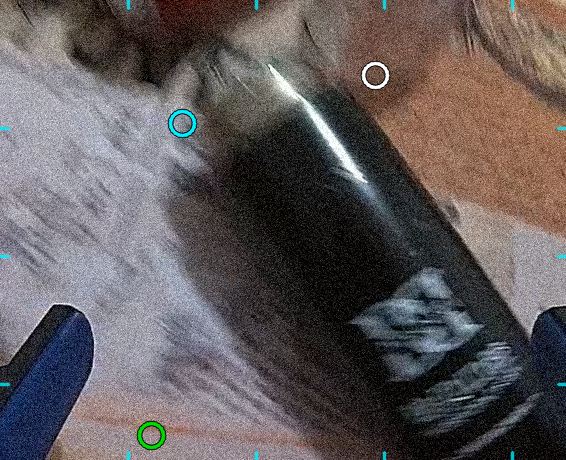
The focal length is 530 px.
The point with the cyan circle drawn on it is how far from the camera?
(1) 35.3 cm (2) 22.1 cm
2
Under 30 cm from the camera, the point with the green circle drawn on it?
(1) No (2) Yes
2
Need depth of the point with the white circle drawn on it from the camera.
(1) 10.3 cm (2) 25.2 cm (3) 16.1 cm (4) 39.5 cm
2
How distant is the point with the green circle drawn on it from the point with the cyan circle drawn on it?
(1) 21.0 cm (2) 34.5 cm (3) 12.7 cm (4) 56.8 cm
3
